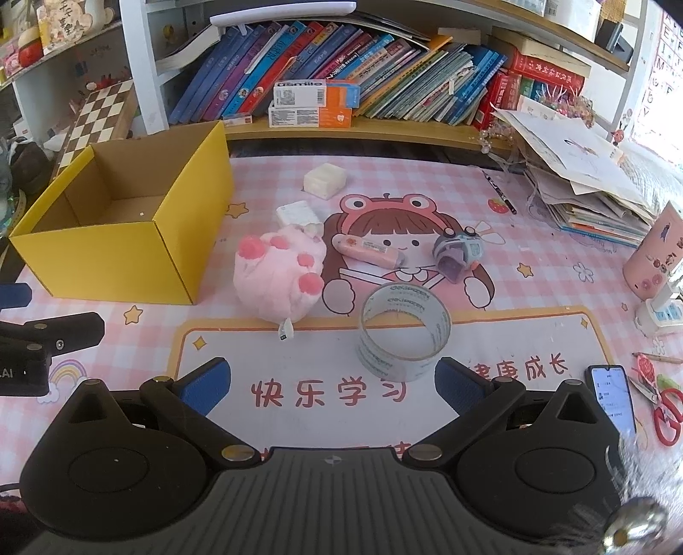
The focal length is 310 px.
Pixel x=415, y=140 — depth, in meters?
About 0.525m.
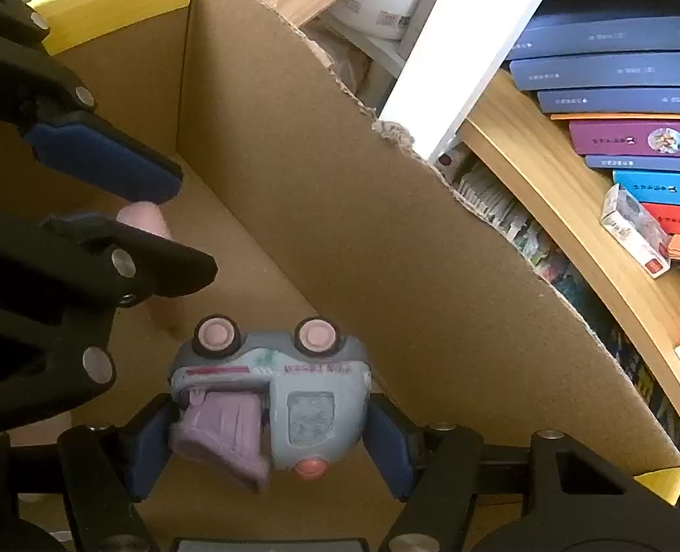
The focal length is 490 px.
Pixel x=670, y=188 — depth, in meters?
About 0.253m.
